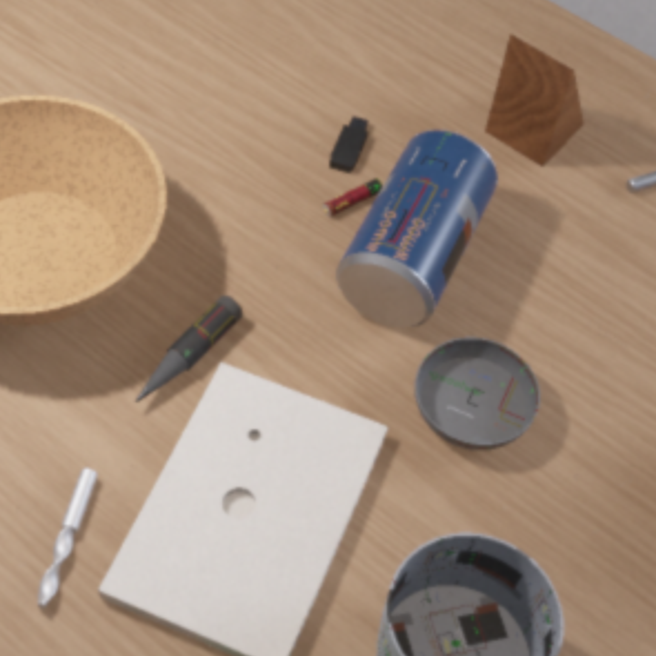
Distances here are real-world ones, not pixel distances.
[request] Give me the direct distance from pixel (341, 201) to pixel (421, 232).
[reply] Approximately 97 millimeters
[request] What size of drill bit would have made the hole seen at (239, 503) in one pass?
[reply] Approximately 20 millimeters
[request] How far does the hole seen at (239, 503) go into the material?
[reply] Approximately 7 millimeters
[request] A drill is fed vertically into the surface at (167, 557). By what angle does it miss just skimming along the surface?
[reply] Approximately 90°
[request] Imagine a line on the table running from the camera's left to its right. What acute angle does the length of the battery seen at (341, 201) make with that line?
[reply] Approximately 34°
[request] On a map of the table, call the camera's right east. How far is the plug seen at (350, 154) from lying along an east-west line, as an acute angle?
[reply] Approximately 72°
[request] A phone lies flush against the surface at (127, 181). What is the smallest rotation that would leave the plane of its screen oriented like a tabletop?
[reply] Approximately 60°
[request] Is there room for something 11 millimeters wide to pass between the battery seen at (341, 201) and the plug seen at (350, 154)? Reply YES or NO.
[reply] YES
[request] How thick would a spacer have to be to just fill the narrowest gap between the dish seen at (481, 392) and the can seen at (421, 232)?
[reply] Approximately 17 millimeters
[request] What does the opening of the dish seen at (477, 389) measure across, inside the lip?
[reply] Approximately 73 millimeters
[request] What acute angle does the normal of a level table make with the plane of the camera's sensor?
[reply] Approximately 56°
